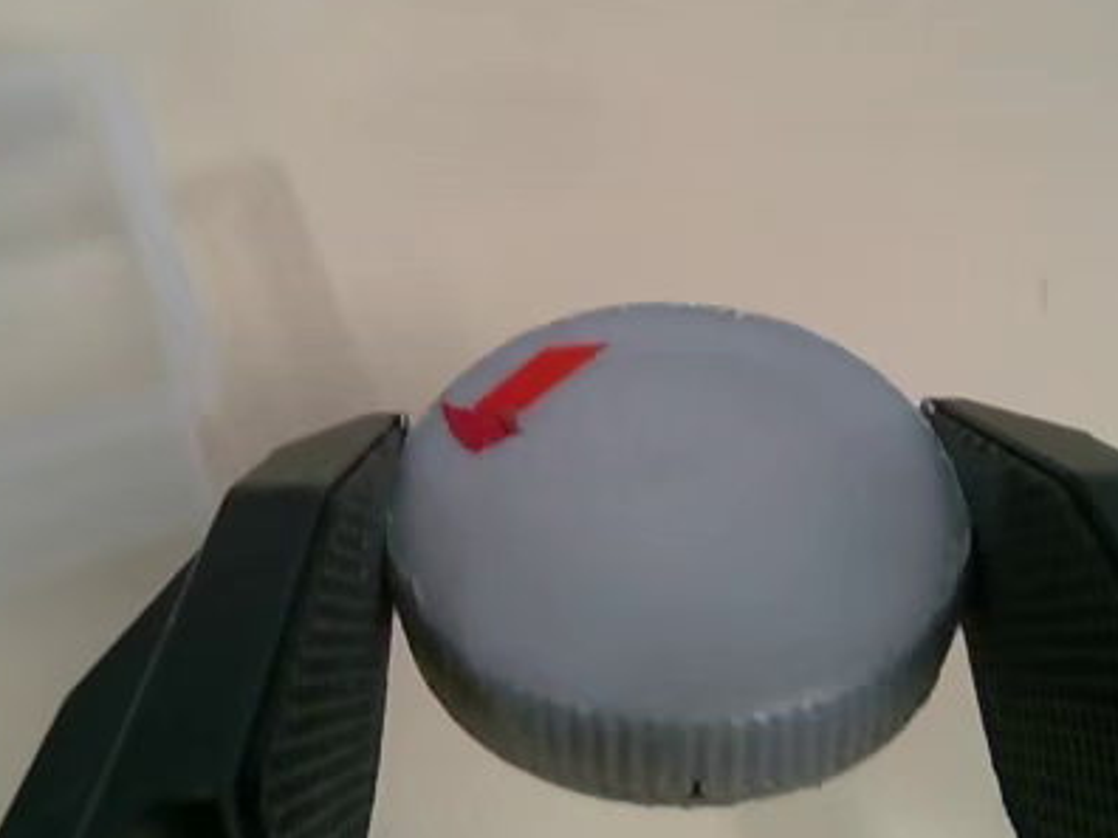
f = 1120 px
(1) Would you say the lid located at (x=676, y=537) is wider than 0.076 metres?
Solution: No
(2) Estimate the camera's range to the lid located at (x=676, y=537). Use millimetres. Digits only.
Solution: 86
